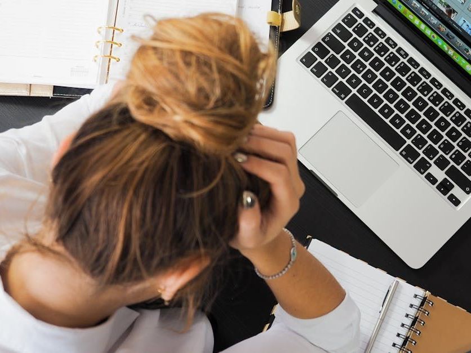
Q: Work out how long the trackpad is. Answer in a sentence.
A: Taking its longest dimension, the trackpad measures about 103 mm.
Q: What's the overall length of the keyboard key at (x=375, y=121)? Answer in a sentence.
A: Physically, the keyboard key at (x=375, y=121) is about 90 mm in length.
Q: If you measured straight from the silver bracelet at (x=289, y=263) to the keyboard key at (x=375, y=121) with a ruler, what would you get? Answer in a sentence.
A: Between the silver bracelet at (x=289, y=263) and the keyboard key at (x=375, y=121), the distance is 222 mm.
